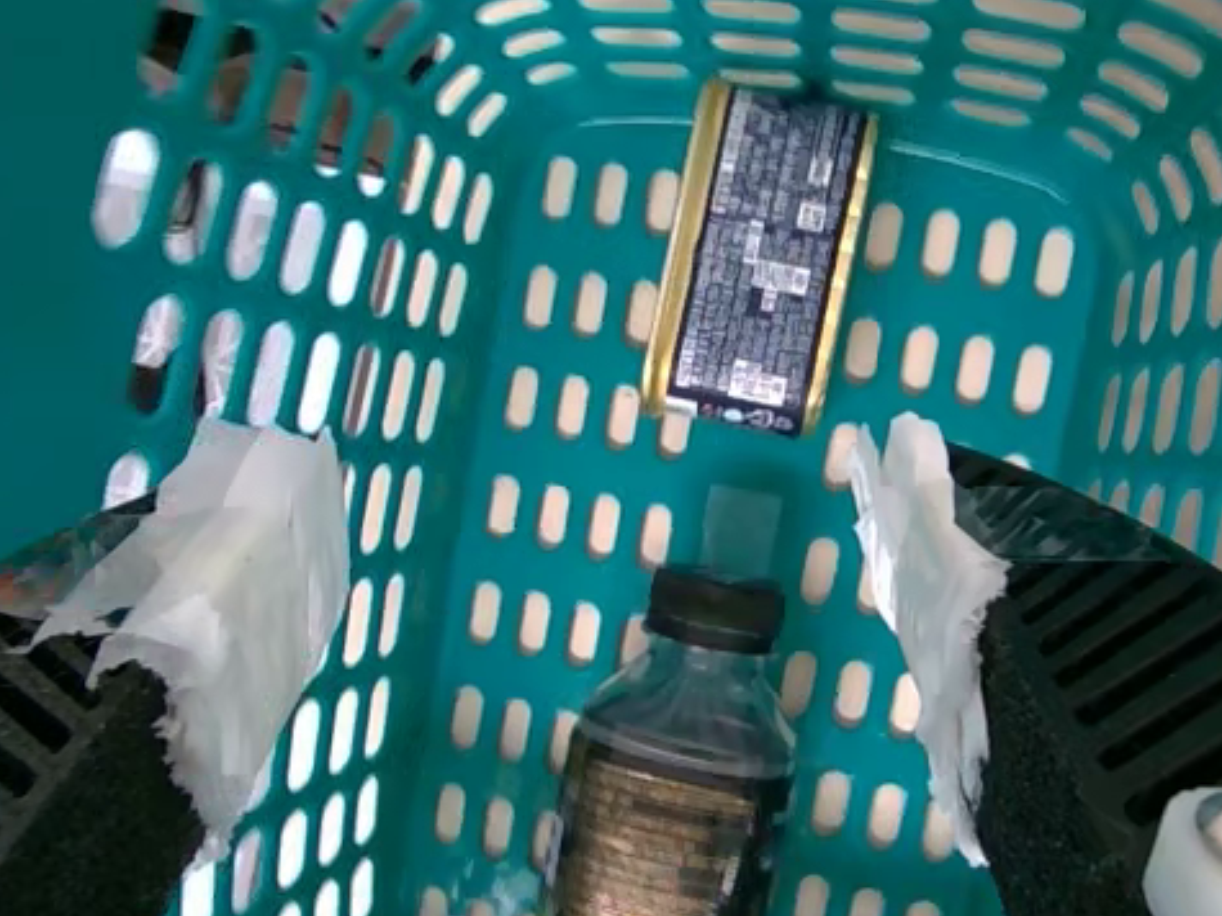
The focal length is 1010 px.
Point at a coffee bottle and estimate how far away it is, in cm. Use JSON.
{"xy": [659, 858], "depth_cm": 26.1}
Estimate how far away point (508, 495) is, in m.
0.34
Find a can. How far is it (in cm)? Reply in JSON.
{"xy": [762, 256], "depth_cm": 27.9}
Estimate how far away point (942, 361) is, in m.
0.32
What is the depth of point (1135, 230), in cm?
28.4
